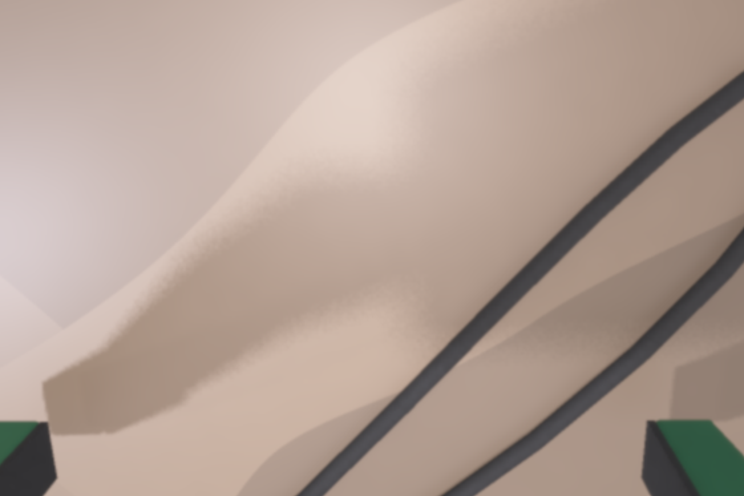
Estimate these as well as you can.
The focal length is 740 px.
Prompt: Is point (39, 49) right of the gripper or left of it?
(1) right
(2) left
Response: 2

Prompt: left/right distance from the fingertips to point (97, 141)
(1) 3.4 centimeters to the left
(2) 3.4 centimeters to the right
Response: 1

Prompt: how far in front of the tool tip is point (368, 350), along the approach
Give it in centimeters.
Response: 0.9 centimeters

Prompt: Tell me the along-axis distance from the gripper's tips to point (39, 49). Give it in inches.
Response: 0.3 inches

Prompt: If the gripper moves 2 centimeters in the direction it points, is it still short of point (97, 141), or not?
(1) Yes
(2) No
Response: 2

